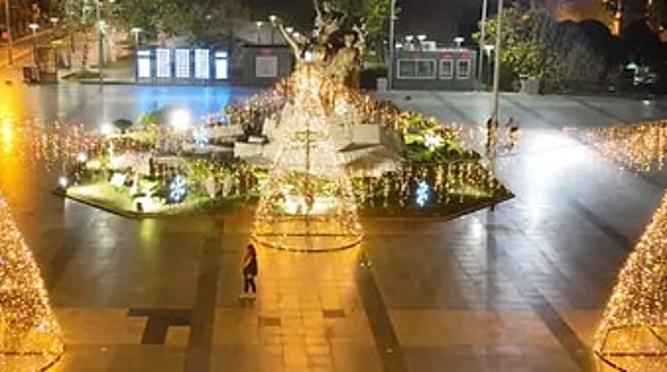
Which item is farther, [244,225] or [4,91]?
[4,91]

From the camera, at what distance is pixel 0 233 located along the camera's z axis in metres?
14.6

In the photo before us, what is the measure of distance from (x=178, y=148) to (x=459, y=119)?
13.5 metres

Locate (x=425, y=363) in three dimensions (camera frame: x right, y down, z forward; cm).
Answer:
(140, 268, 1466)

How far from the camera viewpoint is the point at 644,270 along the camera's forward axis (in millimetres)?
16073

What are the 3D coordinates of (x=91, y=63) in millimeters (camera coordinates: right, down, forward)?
(-13945, -7028, 55773)

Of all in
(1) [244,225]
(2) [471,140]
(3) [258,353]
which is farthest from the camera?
(2) [471,140]

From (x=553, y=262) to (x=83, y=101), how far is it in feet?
87.8

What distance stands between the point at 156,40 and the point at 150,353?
140ft

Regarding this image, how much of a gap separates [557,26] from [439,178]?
90.5 feet

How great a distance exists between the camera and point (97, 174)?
25.8 m

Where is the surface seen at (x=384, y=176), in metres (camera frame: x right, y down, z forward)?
(1.33, -0.26, 25.24)

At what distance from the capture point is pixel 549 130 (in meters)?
35.5

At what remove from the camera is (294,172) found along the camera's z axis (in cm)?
2342

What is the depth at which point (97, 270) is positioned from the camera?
18.5 m

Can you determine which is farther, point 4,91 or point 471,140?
point 4,91

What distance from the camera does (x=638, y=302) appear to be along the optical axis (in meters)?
16.2

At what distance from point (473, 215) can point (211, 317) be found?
355 inches

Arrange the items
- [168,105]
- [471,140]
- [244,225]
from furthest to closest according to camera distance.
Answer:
[168,105] > [471,140] > [244,225]

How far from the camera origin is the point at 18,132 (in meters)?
33.2

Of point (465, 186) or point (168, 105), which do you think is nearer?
point (465, 186)

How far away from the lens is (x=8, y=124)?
34.8 m

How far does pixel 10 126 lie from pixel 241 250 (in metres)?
17.8
